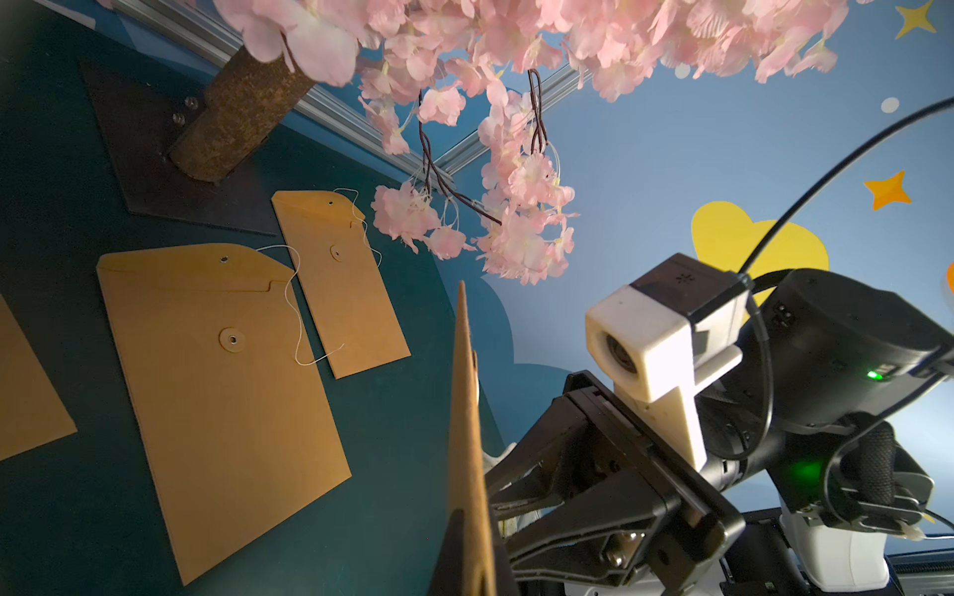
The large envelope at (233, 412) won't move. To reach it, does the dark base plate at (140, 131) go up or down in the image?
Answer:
Down
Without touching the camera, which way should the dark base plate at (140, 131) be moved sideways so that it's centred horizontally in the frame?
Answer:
Right
